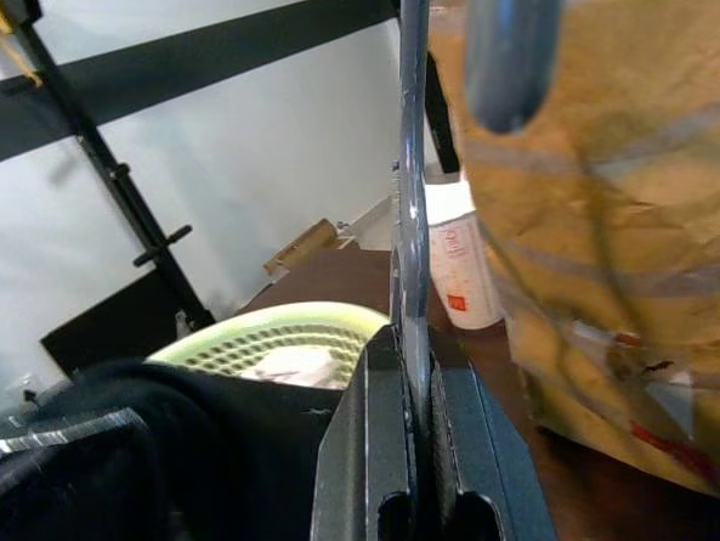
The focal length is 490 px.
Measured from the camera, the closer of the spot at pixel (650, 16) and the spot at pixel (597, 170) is the spot at pixel (650, 16).
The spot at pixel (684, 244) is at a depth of 0.161 m.
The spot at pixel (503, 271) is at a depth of 0.248 m.
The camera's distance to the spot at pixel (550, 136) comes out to 0.171 m.
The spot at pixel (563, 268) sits 0.208 m from the camera.
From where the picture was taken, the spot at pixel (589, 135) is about 0.158 m away.
